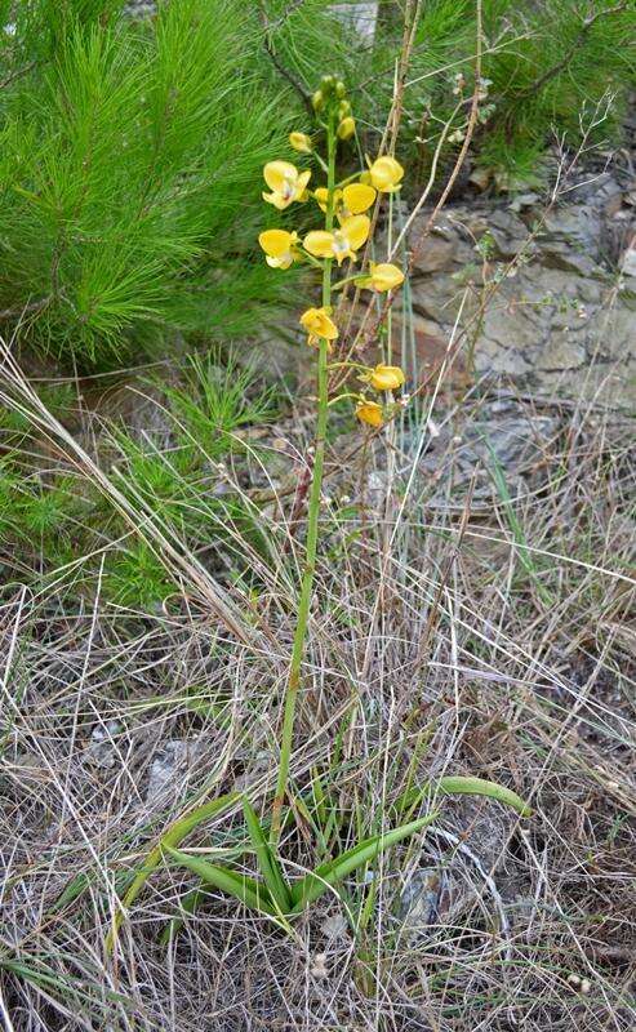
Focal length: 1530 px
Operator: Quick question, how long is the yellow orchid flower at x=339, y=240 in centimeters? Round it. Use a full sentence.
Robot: The length of the yellow orchid flower at x=339, y=240 is about 5 centimeters.
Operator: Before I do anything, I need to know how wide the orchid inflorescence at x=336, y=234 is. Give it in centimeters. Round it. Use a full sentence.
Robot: The orchid inflorescence at x=336, y=234 is roughly 10 centimeters across.
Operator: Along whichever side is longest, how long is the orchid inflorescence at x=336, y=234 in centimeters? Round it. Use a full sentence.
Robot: In the real world, the longest dimension of the orchid inflorescence at x=336, y=234 is about 24 centimeters.
